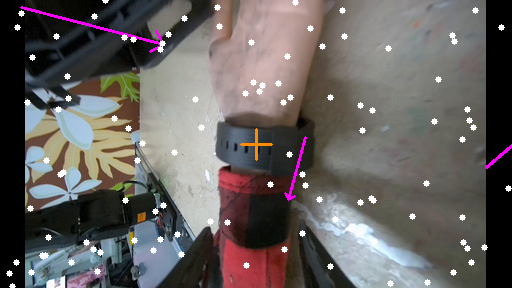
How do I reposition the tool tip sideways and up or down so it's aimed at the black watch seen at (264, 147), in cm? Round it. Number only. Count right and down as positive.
(0, -5)

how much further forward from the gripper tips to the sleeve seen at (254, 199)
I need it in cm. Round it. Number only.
1

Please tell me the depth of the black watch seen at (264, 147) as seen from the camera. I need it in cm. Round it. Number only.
9

